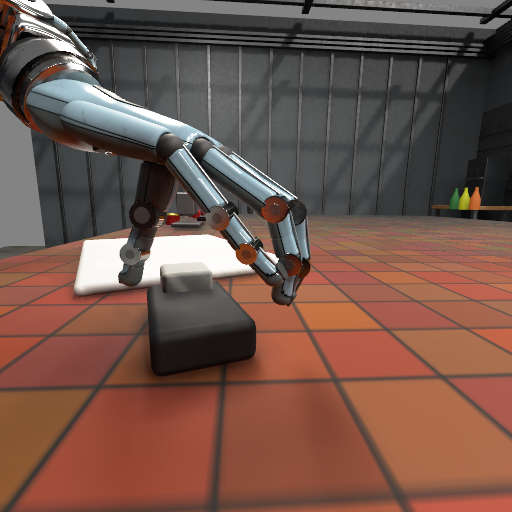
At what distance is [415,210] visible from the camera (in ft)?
18.869

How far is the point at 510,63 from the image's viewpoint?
16.197ft

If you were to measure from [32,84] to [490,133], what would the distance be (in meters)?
7.188

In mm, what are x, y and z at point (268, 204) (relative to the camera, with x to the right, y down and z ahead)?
(8, -31, 171)

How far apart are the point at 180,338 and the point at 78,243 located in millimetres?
781

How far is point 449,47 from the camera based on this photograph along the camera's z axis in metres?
5.125

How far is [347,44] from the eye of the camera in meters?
5.007

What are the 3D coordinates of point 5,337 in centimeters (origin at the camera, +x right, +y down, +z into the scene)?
(-22.9, 7.4, 25.9)

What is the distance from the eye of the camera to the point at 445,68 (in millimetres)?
5282

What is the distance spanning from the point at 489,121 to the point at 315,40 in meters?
3.590

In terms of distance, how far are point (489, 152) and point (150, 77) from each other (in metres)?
6.366

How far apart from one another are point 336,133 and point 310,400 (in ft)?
19.400

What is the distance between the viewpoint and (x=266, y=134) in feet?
17.368

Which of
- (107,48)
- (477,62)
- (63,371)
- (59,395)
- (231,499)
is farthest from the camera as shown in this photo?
(477,62)

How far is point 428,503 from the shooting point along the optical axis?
120 mm

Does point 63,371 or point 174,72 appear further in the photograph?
point 174,72

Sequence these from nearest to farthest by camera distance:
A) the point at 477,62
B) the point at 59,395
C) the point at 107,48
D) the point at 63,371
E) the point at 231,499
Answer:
the point at 231,499, the point at 59,395, the point at 63,371, the point at 107,48, the point at 477,62

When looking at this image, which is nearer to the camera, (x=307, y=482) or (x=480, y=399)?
(x=307, y=482)

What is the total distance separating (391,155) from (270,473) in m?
6.331

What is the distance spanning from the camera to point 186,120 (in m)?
5.160

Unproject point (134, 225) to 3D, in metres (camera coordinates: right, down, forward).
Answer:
(-0.097, -0.024, 0.226)

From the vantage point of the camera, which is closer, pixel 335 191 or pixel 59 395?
pixel 59 395

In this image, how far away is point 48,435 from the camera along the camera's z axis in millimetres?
152
